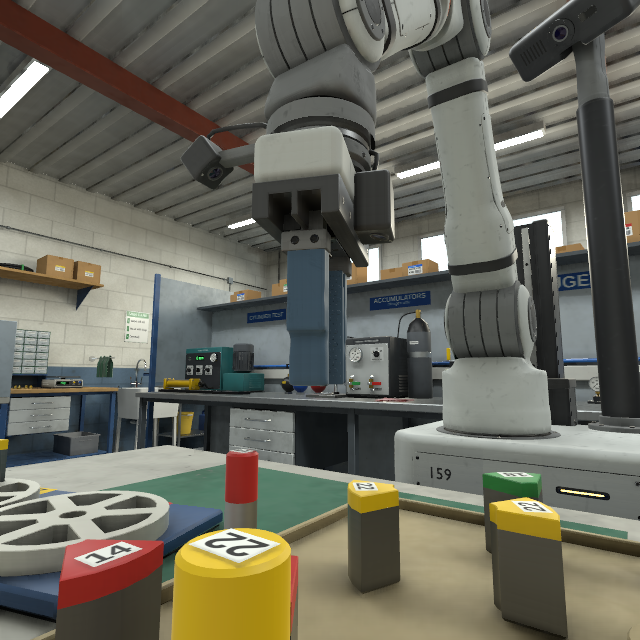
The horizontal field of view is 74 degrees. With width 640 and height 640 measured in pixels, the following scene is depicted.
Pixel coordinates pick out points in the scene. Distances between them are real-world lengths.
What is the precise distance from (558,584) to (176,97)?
393.0 centimetres

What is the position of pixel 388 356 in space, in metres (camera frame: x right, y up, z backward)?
(0.360, -0.192, -2.235)

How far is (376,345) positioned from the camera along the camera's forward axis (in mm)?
2282

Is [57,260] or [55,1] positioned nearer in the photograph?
[55,1]

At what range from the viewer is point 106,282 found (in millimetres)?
5149

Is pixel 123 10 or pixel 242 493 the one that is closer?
pixel 242 493

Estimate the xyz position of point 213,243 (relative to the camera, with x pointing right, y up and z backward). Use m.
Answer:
(-1.635, 1.175, -6.537)

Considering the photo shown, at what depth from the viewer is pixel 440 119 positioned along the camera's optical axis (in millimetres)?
564

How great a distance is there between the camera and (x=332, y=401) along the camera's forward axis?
2.088 m

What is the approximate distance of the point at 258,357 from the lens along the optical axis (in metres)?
3.366

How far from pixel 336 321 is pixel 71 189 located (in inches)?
222.40

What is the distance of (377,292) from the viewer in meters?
2.788

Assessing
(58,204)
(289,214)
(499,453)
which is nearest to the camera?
(289,214)

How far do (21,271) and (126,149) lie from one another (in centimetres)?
154.5

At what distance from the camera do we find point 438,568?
23.6 cm

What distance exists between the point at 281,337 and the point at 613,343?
8.891ft

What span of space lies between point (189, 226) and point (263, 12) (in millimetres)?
6328

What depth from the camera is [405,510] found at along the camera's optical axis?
13.34 inches

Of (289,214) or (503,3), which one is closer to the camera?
(289,214)

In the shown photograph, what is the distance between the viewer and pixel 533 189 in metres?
4.965

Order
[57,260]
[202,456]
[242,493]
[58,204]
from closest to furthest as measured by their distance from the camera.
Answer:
1. [242,493]
2. [202,456]
3. [57,260]
4. [58,204]

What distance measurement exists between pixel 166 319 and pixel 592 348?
2.874m

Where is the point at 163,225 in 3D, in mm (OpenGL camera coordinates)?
(-2150, 1299, -5850)
